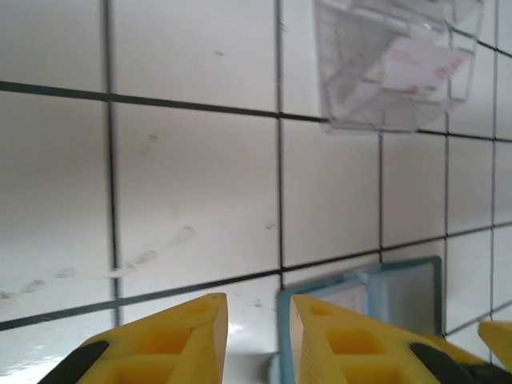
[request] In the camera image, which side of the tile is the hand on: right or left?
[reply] right
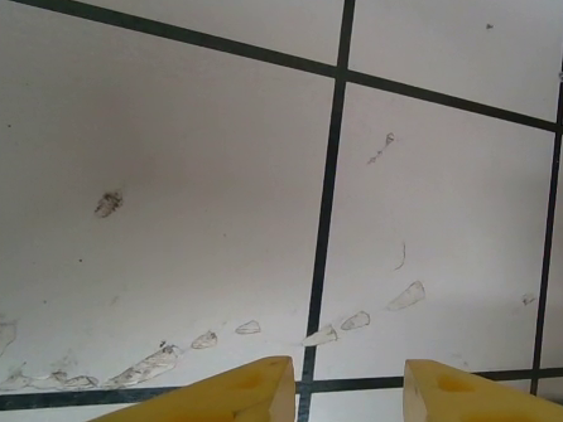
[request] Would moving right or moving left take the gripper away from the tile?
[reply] left
